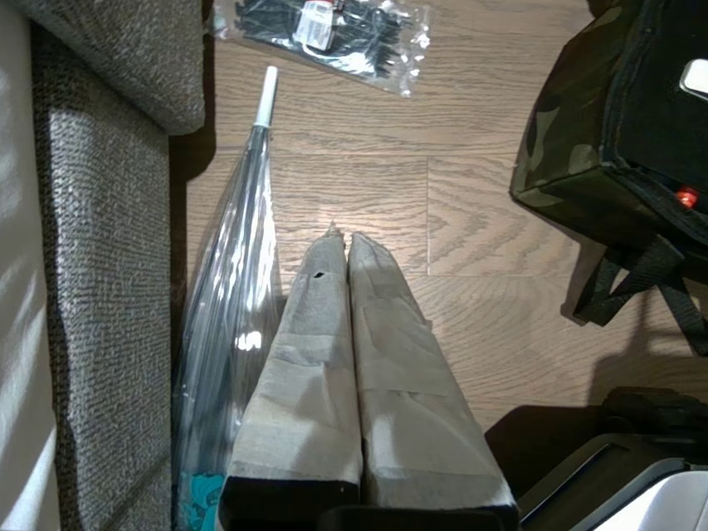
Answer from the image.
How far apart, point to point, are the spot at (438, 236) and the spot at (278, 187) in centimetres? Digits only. 18.3
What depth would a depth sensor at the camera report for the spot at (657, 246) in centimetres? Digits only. 48.3
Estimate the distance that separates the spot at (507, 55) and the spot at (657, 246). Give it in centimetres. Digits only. 26.8
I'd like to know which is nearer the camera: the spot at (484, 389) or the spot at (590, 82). spot at (590, 82)
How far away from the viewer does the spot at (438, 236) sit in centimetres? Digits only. 60.8
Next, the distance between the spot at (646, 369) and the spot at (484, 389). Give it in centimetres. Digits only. 17.7
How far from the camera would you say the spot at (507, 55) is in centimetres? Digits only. 62.0
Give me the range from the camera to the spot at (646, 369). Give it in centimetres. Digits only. 62.6
